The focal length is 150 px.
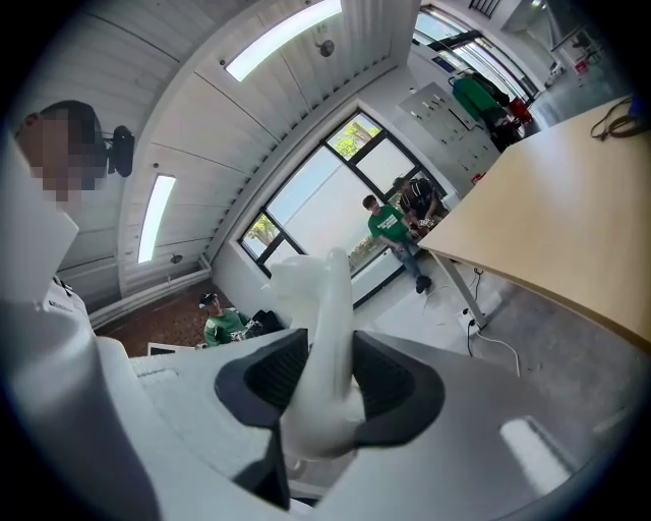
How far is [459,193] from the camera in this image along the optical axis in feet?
5.918

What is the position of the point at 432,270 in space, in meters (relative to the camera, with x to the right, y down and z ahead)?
(1.258, 0.184, 1.684)

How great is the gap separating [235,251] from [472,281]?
3523 mm

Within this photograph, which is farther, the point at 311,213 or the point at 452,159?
the point at 311,213

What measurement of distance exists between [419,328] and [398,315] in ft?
1.246

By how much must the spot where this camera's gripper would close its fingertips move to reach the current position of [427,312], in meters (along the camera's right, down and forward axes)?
(0.910, 0.481, 1.135)

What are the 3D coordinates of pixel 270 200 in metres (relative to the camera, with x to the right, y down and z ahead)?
(-1.127, -1.024, 2.724)

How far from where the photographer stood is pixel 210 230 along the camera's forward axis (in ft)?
8.017

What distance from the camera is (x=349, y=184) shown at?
97.26 inches

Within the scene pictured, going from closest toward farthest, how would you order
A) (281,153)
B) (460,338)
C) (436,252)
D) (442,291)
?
(436,252) → (460,338) → (442,291) → (281,153)

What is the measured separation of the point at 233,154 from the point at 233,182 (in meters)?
0.526

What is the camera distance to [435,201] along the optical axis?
1668mm

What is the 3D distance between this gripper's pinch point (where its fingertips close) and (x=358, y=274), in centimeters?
255.0

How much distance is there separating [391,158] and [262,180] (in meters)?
2.160

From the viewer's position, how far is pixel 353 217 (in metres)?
2.562

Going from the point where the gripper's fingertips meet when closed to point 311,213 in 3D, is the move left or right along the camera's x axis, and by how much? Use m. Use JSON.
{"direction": "left", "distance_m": 0.312}

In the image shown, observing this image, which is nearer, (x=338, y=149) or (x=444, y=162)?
(x=444, y=162)

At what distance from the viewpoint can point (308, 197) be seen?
103.58 inches

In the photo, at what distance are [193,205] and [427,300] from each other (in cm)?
314.8

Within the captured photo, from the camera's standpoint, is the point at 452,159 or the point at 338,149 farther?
the point at 338,149

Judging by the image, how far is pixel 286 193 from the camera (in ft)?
8.784

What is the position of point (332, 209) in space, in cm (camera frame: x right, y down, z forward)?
(4.0, -79.6, 260.3)

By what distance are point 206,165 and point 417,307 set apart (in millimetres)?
2902

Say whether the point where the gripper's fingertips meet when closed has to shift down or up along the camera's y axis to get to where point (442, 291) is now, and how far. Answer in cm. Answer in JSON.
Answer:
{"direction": "down", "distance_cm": 30.0}

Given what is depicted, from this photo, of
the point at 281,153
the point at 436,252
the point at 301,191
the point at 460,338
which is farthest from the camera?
the point at 301,191

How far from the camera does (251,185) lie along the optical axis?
2324 mm

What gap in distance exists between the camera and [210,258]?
279.7 cm
